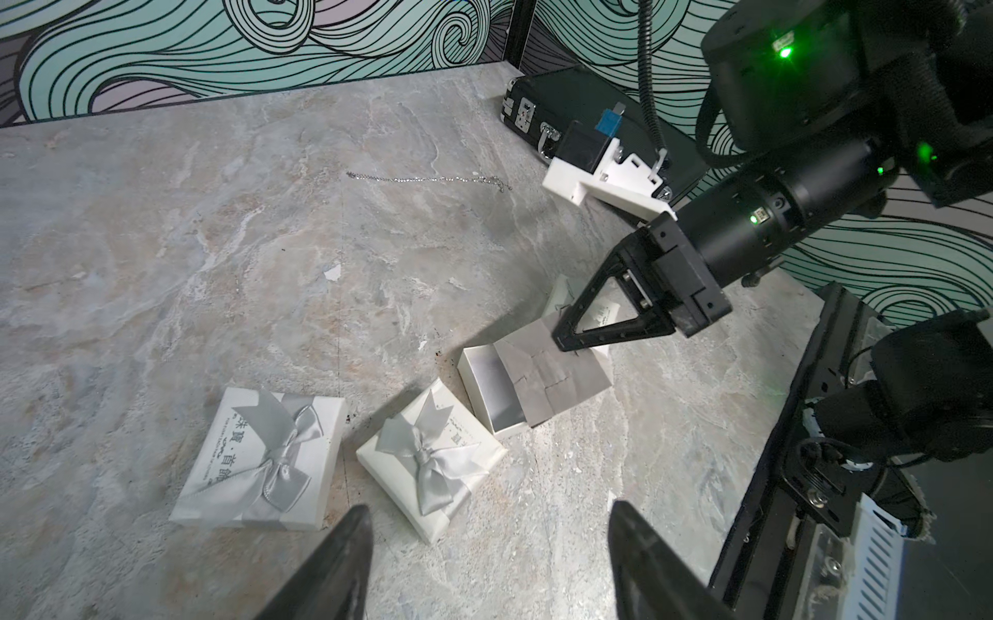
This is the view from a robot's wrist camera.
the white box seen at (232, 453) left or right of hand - left
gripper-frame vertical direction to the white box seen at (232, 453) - down
